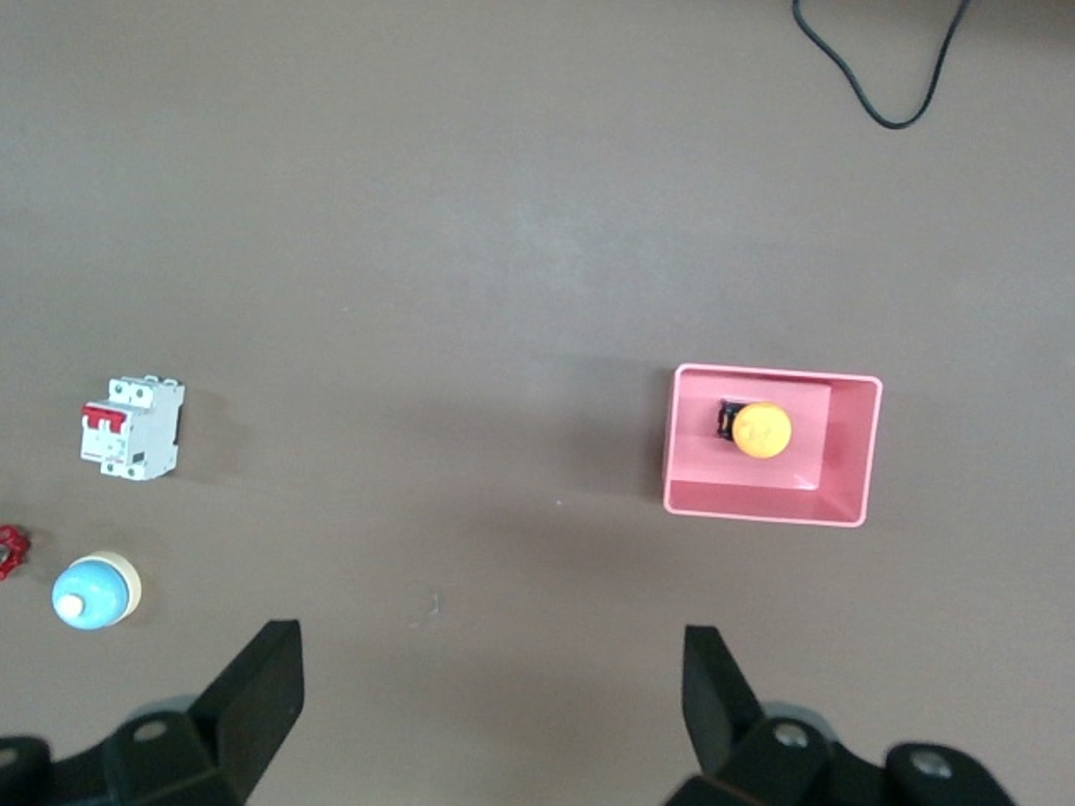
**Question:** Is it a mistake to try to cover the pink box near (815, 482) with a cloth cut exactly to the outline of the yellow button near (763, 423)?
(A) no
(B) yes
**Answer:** (B)

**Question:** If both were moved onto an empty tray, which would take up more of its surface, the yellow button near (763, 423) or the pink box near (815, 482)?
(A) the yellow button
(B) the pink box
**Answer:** (B)

